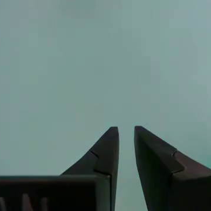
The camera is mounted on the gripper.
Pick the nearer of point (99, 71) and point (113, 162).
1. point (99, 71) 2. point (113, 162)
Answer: 2
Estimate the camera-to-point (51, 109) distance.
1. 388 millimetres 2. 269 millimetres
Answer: 2
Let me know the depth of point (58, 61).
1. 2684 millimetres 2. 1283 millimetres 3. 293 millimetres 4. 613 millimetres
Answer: 3
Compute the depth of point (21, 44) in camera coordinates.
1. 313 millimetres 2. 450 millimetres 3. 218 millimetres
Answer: 1
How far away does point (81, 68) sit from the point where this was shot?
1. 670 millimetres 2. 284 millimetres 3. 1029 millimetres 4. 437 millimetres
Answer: 2
